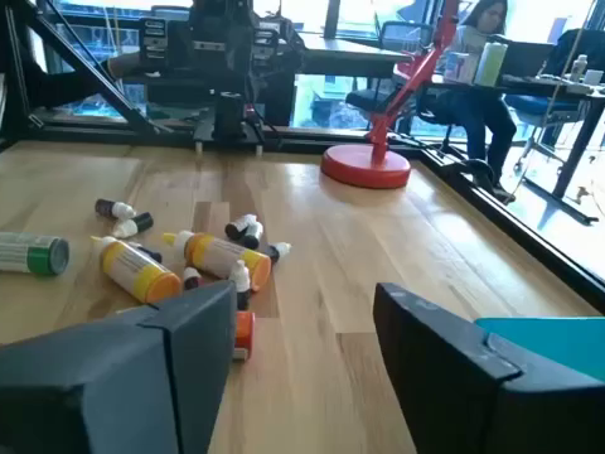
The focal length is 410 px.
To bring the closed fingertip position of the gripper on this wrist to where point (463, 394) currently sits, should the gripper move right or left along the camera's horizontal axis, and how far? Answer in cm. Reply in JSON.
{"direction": "right", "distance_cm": 2.3}

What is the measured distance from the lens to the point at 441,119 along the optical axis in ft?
10.37

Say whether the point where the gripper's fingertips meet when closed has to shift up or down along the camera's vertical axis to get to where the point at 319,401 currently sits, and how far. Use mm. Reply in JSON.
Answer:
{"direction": "down", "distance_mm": 104}

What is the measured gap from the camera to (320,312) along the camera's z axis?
0.37 m

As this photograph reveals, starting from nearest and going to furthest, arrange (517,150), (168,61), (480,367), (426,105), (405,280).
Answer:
1. (480,367)
2. (405,280)
3. (168,61)
4. (426,105)
5. (517,150)

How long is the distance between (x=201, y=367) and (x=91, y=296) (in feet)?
1.06

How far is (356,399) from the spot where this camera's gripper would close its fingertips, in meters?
0.21

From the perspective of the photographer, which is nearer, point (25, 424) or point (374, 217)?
point (25, 424)

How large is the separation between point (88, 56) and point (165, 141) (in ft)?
0.61

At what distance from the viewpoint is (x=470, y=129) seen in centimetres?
296.4

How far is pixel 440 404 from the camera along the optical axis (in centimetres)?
7.4

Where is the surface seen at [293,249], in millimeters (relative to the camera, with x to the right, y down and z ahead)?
(-11, 25, 464)

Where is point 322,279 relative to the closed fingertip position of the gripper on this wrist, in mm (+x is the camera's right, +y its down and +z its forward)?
(17, 35, 309)

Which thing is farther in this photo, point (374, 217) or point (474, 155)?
point (474, 155)

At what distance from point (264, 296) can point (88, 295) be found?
6.17 inches

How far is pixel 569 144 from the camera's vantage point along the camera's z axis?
3.32m

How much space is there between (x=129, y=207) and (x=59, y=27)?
0.41 m

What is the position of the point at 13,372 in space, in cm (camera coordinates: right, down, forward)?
(-3.2, 1.6, 4.3)

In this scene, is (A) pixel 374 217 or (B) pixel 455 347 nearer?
(B) pixel 455 347

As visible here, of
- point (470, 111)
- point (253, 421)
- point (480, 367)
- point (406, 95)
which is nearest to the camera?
point (480, 367)

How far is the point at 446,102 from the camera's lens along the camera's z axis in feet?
9.90

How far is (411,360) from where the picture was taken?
8.5cm

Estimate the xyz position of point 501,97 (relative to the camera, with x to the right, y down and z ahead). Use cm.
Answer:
(135.1, -88.4, 287.5)

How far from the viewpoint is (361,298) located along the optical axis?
40.0 centimetres

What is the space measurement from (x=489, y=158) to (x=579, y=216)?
69.8 cm

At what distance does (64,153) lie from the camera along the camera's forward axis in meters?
0.64

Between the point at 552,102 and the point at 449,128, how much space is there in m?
0.80
